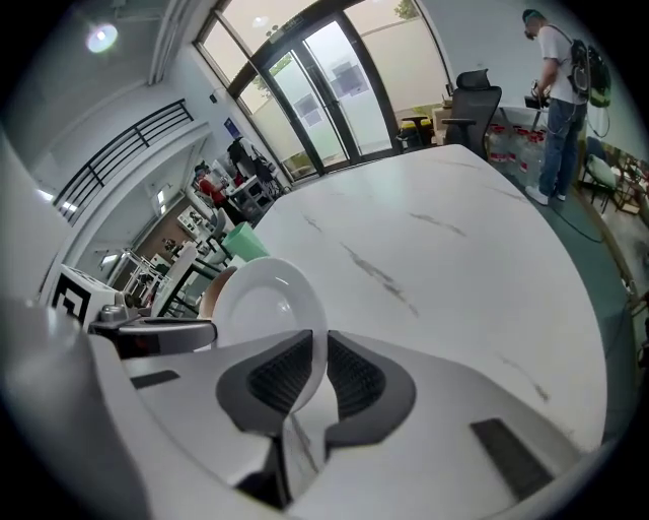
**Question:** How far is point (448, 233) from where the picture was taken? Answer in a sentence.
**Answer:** Point (448, 233) lies at roughly 170 mm from the camera.

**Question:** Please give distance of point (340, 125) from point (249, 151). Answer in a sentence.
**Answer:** Measured point to point, point (340, 125) and point (249, 151) are 1803 mm apart.

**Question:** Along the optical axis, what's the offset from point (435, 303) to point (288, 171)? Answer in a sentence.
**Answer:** Relative to the camera, point (288, 171) is deeper than point (435, 303) by 3201 mm.

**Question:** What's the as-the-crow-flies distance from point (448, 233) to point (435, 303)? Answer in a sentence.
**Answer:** The distance from point (448, 233) to point (435, 303) is 103 mm.

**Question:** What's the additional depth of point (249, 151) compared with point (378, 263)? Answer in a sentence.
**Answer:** How much farther point (249, 151) is than point (378, 263) from the camera: 2347 mm.

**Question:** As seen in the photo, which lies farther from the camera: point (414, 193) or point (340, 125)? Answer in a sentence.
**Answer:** Between point (414, 193) and point (340, 125), the object deeper in the scene is point (340, 125).

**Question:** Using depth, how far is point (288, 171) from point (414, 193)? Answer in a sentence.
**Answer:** In the real scene, point (288, 171) and point (414, 193) are separated by 3751 mm, point to point.

